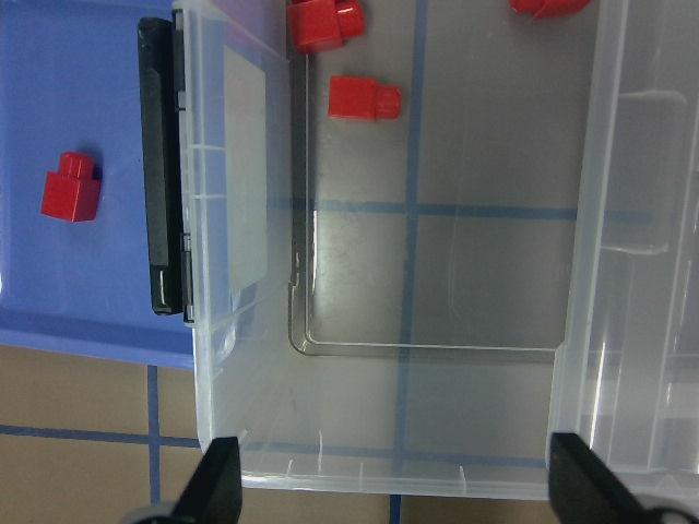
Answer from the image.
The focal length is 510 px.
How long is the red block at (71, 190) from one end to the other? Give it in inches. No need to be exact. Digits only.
2
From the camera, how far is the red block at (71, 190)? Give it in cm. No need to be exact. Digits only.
43
